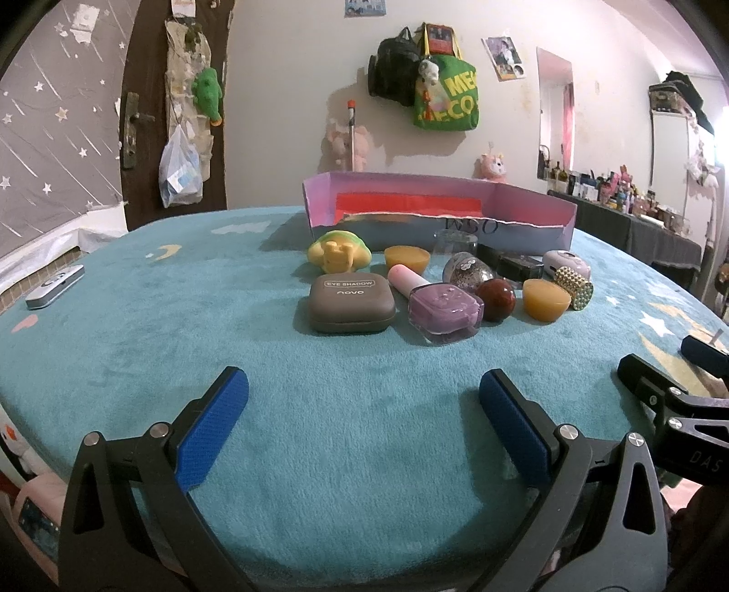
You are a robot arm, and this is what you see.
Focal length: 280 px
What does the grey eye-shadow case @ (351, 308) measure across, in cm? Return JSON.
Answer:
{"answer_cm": 4.8}
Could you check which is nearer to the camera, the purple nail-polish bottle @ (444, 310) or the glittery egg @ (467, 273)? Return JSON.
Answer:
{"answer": "purple nail-polish bottle"}
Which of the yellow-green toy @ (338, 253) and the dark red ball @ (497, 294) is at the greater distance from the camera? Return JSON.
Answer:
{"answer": "yellow-green toy"}
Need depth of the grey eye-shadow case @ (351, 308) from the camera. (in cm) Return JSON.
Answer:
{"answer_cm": 14.8}
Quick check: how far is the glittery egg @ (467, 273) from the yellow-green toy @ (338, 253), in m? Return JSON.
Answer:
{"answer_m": 0.090}
